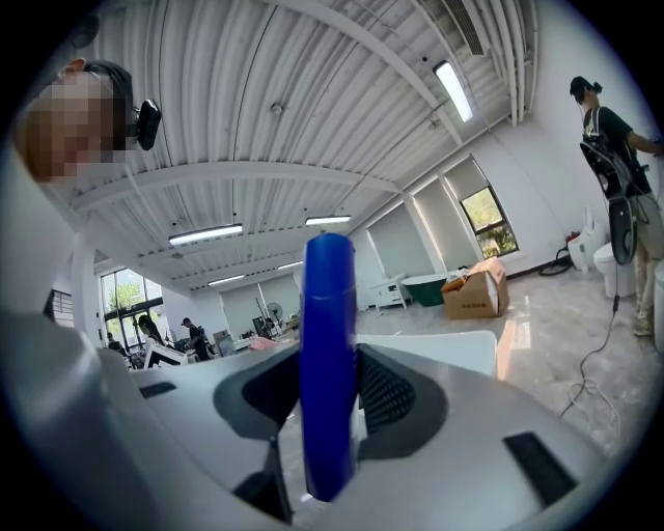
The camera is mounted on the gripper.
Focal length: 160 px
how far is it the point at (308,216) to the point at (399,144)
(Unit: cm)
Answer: Around 241.6 centimetres, point to point.
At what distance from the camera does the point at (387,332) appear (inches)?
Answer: It's about 110.0 inches away.
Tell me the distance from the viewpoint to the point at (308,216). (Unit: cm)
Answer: I'd say 358.3 centimetres.
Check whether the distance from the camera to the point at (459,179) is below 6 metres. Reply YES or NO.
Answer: YES
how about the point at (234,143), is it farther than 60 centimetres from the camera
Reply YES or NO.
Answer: YES
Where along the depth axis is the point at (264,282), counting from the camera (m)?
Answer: Somewhere near 5.375 metres.
